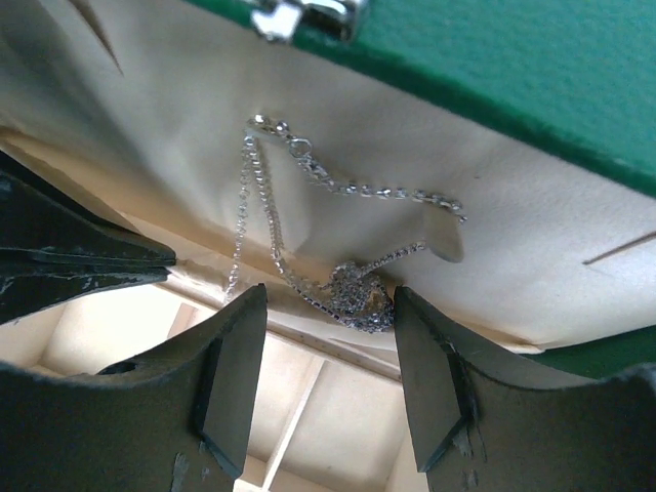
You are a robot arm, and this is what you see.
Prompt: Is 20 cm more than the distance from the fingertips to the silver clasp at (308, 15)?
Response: yes

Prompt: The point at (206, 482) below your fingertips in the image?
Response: yes

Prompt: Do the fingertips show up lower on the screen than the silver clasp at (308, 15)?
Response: yes

